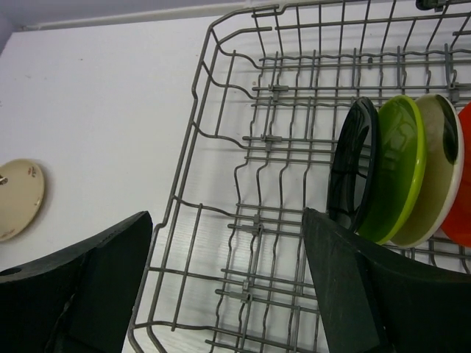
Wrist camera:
Input: How far the fingers are from the black plate at 352,170? Report lengths in cm.
Output: Something like 19.1 centimetres.
Input: need to line the fingers up with the dish rack at 283,71, which way, left or right?
Output: Easy: right.
Input: Measure the sideways offset of the lime green plate at 398,176 from the jaws. Report lengths in cm.
Output: 13.9 centimetres to the right, approximately.
Input: What's the distance to the lime green plate at 398,176 from the camera position? Report lengths in cm.
Output: 23.8 centimetres or so.
